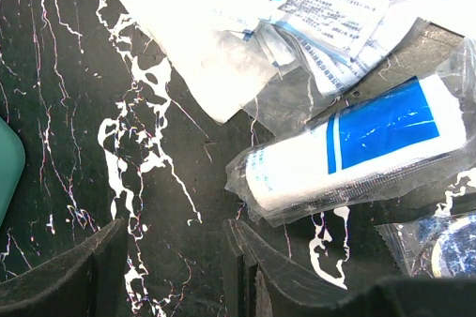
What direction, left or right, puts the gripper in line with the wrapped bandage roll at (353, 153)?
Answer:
Looks like right.
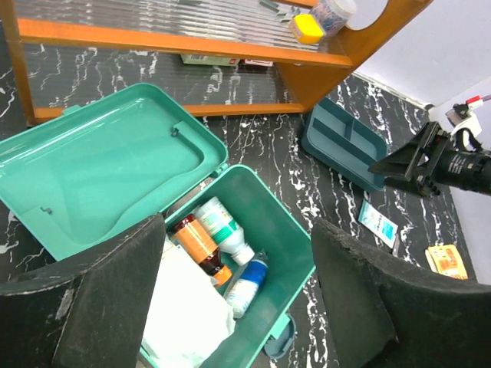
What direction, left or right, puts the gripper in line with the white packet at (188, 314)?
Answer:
Looks like left.
